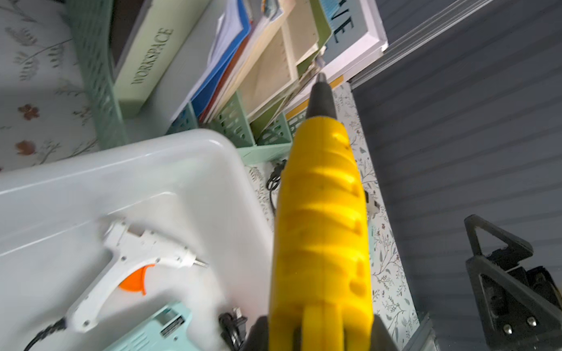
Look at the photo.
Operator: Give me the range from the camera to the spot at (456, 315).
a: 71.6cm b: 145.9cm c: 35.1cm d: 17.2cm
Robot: a
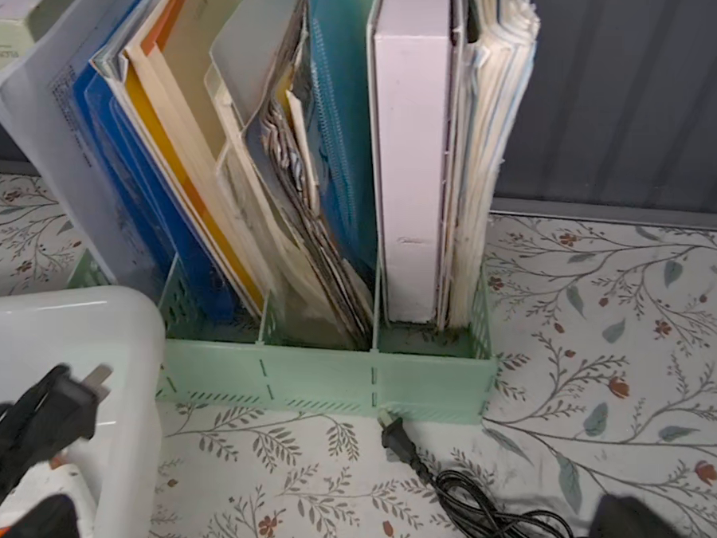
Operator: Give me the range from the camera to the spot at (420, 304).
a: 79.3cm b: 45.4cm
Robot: b
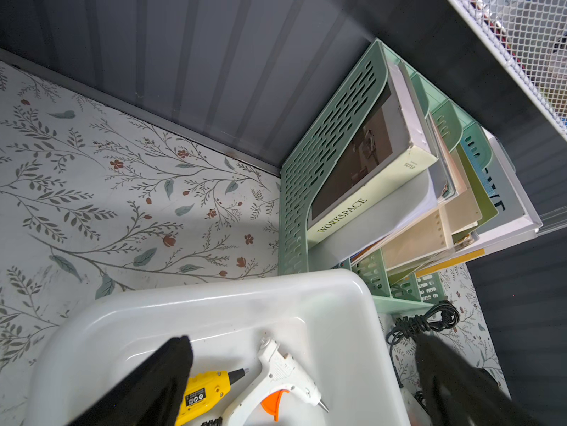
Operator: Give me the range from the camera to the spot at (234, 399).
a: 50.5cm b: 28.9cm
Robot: b
